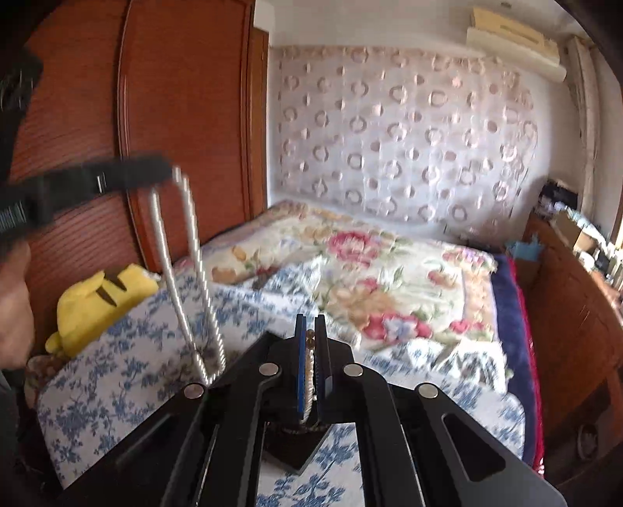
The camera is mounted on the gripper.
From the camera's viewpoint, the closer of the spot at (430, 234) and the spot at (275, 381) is the spot at (275, 381).
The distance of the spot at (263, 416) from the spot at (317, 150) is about 217.5 cm.
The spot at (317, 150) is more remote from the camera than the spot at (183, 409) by 191.3 cm.
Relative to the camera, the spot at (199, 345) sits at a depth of 32.3 cm.
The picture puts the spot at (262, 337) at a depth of 28.0 cm.
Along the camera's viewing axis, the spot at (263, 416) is 6.6 cm out.
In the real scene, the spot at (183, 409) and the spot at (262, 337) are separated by 22.9 cm, point to point.
